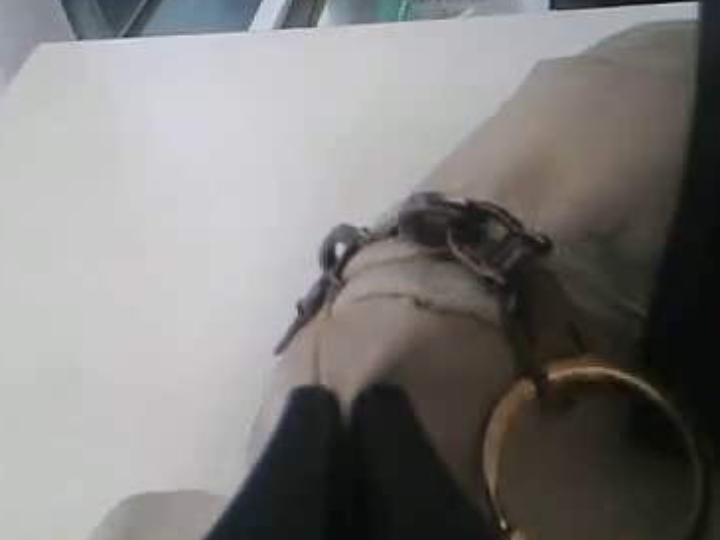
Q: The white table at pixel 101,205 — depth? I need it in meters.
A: About 0.497 m
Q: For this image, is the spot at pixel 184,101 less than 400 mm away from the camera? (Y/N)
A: N
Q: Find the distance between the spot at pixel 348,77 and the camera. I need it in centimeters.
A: About 52.9 cm
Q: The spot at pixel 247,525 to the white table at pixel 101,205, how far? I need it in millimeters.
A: About 433 mm
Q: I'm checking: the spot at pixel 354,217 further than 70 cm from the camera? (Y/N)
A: N
